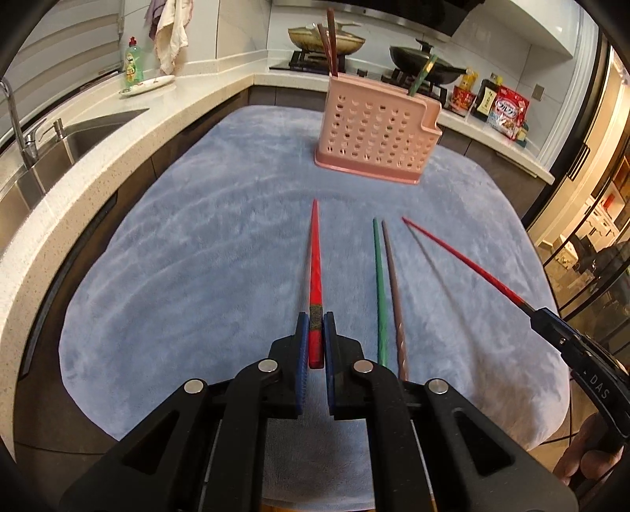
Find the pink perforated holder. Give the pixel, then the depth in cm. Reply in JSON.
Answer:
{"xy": [374, 134], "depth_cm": 31.0}

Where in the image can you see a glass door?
(591,236)

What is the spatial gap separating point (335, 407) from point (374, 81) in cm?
39.8

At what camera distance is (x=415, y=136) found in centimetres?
30.5

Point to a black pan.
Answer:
(421, 65)

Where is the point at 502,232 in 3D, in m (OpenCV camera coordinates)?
(0.347, -0.043, 0.351)

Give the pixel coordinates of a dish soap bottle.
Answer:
(133, 65)

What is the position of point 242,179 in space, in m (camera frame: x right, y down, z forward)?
(-0.100, -0.104, 0.310)

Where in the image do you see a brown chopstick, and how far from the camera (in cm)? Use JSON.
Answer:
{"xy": [394, 292], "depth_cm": 23.6}

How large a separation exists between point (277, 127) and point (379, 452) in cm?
50.6

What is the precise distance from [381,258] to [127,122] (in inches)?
20.02

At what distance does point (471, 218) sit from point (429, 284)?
19.8 centimetres

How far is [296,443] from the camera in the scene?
0.460 feet

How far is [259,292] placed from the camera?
8.40 inches

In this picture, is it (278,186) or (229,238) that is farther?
(278,186)

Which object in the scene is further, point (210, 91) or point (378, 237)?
point (210, 91)

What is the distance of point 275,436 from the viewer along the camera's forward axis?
14.1 centimetres

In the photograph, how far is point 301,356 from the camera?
82 millimetres

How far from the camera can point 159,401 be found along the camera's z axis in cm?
13.7

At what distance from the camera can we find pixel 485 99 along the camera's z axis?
0.732m

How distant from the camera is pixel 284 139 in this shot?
15.82 inches

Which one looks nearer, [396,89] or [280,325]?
[280,325]

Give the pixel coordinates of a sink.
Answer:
[91, 134]
